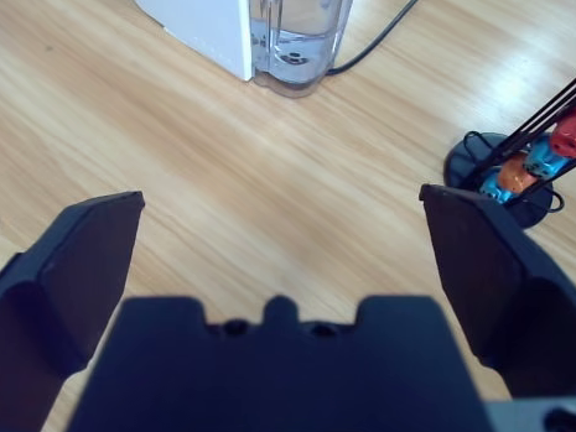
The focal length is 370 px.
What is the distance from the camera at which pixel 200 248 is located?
34.8 centimetres

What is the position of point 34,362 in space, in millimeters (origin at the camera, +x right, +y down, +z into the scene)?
(-52, 30, 75)

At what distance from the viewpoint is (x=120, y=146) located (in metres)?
0.378

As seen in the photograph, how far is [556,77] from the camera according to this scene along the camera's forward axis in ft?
1.444

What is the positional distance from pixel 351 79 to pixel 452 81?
0.120 m

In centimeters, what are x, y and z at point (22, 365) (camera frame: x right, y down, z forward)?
(-5.3, 3.0, 7.2)

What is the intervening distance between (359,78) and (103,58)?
0.293 m

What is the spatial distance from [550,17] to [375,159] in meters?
0.326

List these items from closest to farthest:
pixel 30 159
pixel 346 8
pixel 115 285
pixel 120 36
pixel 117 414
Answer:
pixel 117 414 < pixel 115 285 < pixel 346 8 < pixel 30 159 < pixel 120 36

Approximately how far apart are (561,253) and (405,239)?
0.518ft

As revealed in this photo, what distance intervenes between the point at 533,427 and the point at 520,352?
3.7cm

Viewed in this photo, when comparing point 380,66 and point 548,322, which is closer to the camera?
point 548,322

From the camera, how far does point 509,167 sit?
0.319 meters

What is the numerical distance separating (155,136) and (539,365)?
38.1 cm

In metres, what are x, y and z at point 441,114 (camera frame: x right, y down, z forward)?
(0.173, -0.114, 0.414)

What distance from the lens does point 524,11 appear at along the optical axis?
472 millimetres

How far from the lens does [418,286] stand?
1.143ft

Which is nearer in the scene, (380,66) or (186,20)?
(186,20)

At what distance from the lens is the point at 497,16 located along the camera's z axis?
467 mm

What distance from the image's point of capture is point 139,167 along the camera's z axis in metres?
0.371

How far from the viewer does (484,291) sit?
0.085m

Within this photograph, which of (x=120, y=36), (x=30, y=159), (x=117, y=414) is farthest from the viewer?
(x=120, y=36)

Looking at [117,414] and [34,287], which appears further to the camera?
[34,287]
